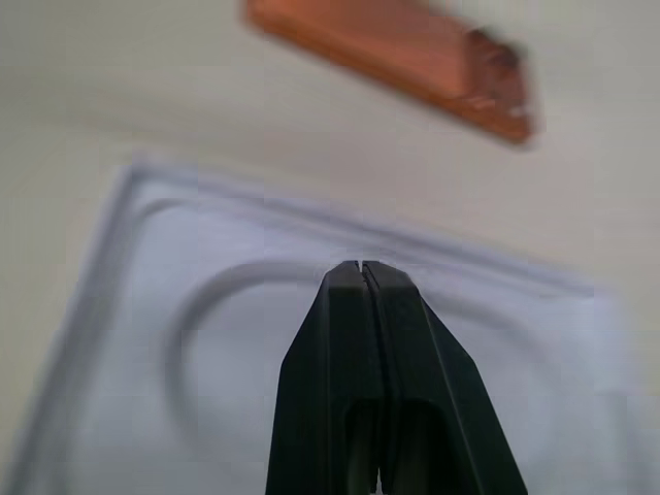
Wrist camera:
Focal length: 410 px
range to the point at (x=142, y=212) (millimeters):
120
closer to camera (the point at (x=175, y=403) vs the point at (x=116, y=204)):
point at (x=175, y=403)
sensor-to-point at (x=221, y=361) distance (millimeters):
102
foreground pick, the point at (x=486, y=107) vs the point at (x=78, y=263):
point at (x=78, y=263)
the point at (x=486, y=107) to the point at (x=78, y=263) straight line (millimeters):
191
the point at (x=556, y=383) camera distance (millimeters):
150
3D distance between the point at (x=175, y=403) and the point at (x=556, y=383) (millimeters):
134
